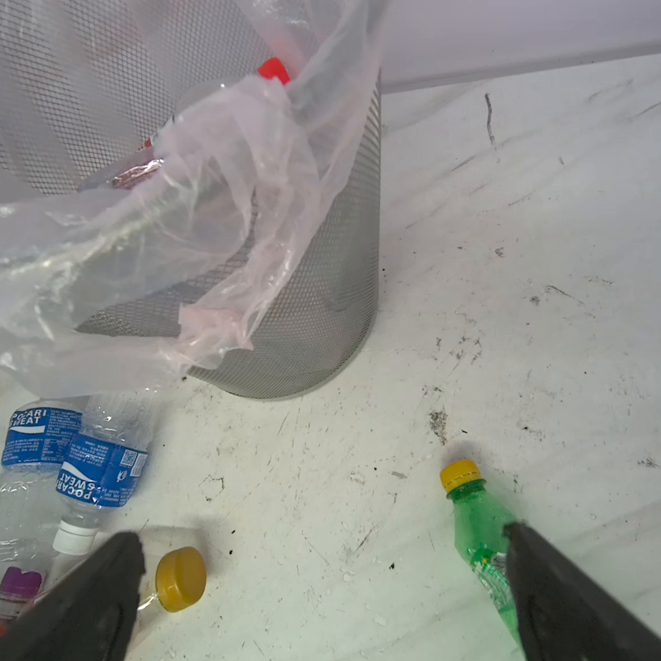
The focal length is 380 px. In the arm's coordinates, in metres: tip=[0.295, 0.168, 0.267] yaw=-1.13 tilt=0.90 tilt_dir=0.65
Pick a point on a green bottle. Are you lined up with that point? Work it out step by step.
Green bottle: pixel (478, 524)
Going straight down, the gripper lands at: (389, 517)
Error right in the image ≈ 0.065 m
Error up in the image ≈ -0.003 m
Image right, in the arm's axes = (cos(yaw), sin(yaw)) = (cos(-1.13), sin(-1.13)) = (0.427, -0.904)
Image up, in the arm's axes = (-sin(yaw), cos(yaw)) = (0.904, 0.427)
Move = error right · image right + error up · image up = 0.065 · (0.427, -0.904) + (-0.003) · (0.904, 0.427) = (0.025, -0.060) m
Goal = tip + move = (0.295, 0.168) + (0.025, -0.060) = (0.320, 0.108) m
Distance to move = √(0.025² + (-0.060)²) = 0.065 m
Lined up (within 0.02 m)? 0.065 ≥ 0.02, so no
